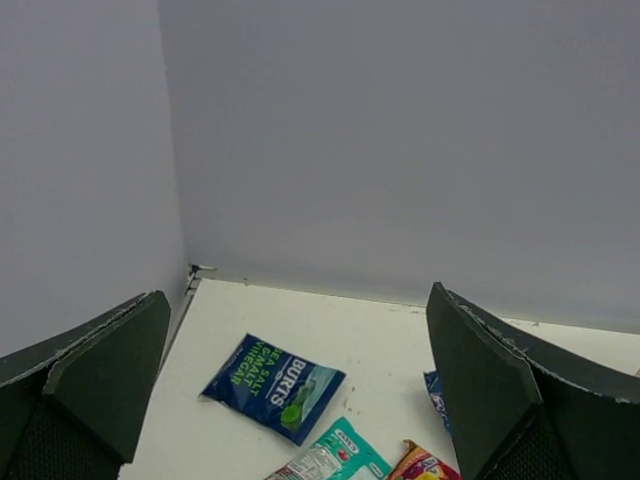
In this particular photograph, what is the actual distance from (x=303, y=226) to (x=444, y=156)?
0.28 m

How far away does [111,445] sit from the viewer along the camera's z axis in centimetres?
10.8

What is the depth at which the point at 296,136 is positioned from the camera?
73.8 cm

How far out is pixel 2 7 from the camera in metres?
0.37

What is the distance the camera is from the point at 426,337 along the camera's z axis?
2.694ft

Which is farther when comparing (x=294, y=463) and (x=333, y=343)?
(x=333, y=343)

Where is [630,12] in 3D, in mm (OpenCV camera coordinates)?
(399, -293, 584)

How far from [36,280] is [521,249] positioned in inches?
29.54

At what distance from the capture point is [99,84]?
1.710 feet

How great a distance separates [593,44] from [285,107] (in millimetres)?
439

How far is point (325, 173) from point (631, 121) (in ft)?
1.52

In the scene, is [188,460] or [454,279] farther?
[454,279]

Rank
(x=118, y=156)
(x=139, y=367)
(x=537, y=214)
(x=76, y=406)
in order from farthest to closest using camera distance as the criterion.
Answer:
(x=537, y=214)
(x=118, y=156)
(x=139, y=367)
(x=76, y=406)

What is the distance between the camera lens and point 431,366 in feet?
2.52

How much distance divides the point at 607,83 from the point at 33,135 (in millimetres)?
718

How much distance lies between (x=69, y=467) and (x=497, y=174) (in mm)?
746

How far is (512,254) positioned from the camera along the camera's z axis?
831 millimetres

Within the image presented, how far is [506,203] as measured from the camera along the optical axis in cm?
76.8

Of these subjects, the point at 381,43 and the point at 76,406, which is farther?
the point at 381,43

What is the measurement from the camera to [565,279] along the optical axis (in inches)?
33.53

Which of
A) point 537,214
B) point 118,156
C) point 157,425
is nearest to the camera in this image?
point 118,156

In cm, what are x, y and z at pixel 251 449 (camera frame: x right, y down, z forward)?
(-9.7, 29.6, 63.4)

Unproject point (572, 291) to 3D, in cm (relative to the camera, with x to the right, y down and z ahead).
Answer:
(48.7, 10.0, 86.8)
